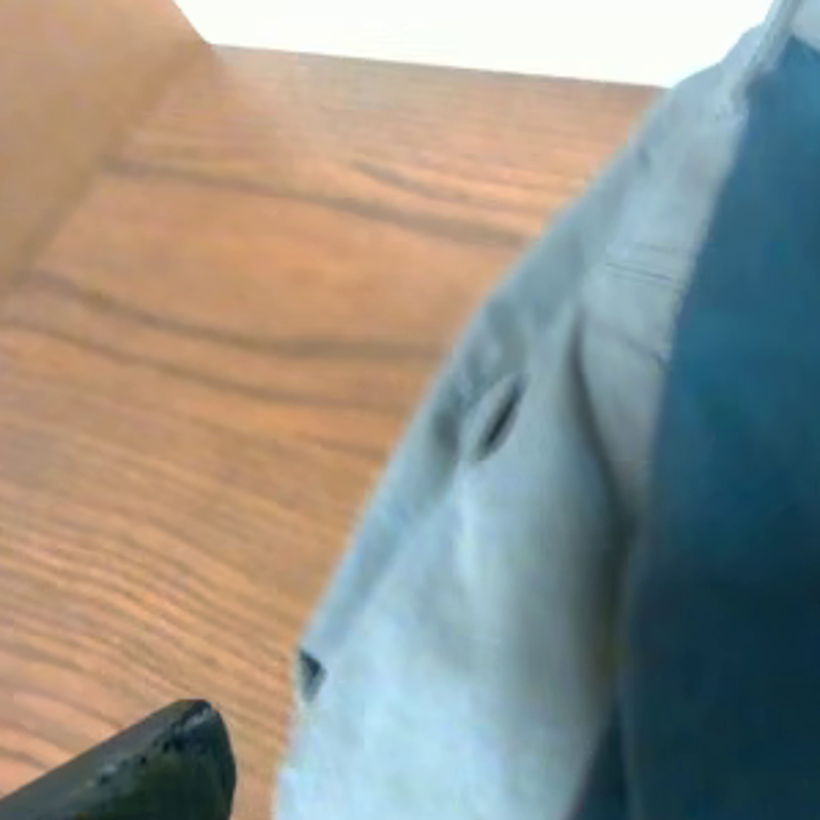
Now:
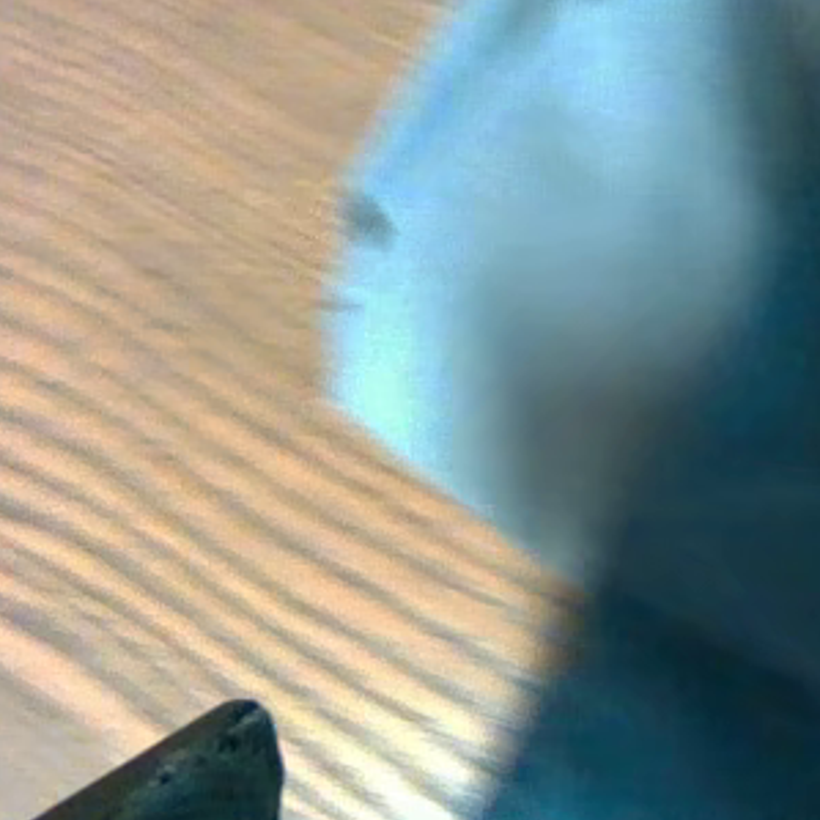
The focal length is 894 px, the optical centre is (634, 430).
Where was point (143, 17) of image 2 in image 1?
[150, 515]
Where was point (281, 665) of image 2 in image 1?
out of view
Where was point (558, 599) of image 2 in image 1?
out of view
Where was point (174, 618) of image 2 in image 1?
out of view
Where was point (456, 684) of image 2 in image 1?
out of view
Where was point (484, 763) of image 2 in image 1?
out of view
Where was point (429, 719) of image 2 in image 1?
out of view
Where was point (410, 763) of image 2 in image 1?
out of view
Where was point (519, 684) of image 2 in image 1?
out of view
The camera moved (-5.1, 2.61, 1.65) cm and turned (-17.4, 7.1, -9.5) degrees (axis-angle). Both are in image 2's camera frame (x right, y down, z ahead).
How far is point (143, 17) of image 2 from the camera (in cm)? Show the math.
In image 1: (150, 515)
Lens distortion: small
Corrected for the turn = (150, 515) rotated by (17.4, -7.1, 9.5) degrees = (-9, 135)
Disparity in x = -9 - 143 = -152 px
Pixels from centre = -9 - 634 = -643 px
Depth = (focal length · move right - pixels from centre · move ahead) / disparity = (894 · (-5.1) - (-643) · 1.65) / (-152) = (-4559.4 - (-1060.95)) / (-152) = -3498.45 / (-152) = 23.0 cm
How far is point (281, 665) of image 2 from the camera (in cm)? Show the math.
In image 1: out of view, so can't triangulate
Depth ≈ 19.2 cm
